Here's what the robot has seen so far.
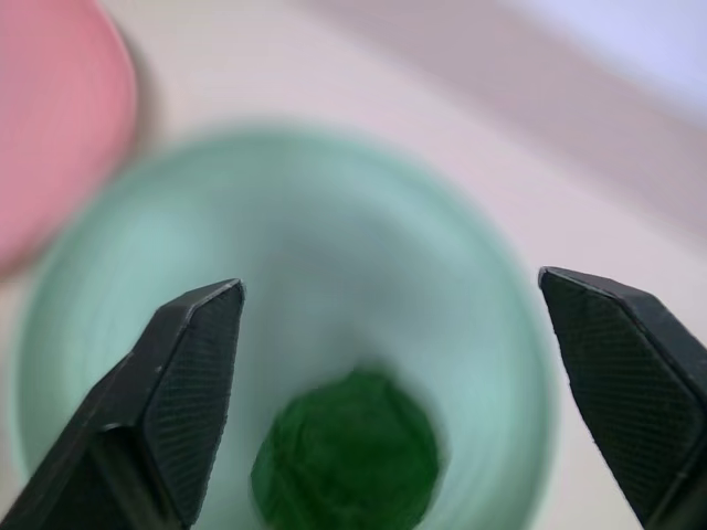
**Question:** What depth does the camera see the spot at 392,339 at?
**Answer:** 0.182 metres

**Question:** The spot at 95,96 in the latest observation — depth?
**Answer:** 0.187 metres

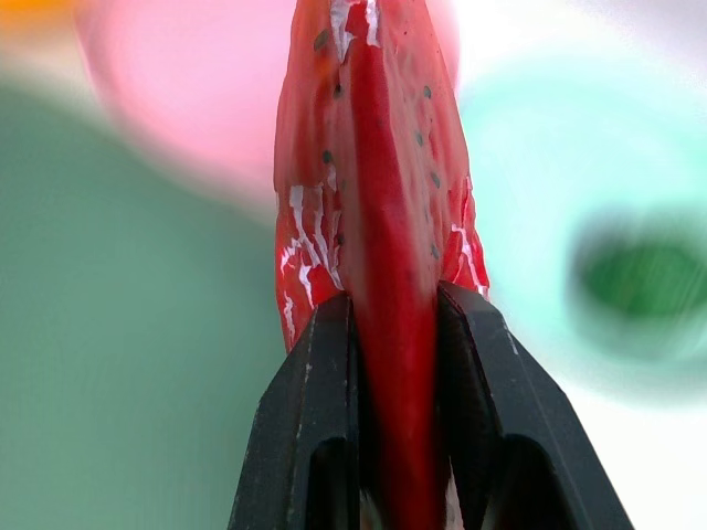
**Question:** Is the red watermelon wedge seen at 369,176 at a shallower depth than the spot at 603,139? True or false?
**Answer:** True

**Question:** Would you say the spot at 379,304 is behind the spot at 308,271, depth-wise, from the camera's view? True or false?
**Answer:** False

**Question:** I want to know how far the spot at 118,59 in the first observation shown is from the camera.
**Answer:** 0.200 metres

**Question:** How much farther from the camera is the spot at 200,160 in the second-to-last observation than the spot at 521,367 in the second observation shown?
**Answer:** 0.125 metres

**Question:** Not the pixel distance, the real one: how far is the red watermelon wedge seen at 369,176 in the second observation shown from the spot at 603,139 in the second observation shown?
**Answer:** 0.271 metres

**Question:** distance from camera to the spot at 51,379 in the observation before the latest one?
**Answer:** 0.143 metres

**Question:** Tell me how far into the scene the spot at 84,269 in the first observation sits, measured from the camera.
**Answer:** 0.156 metres

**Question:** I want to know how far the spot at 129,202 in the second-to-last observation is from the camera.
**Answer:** 0.172 metres

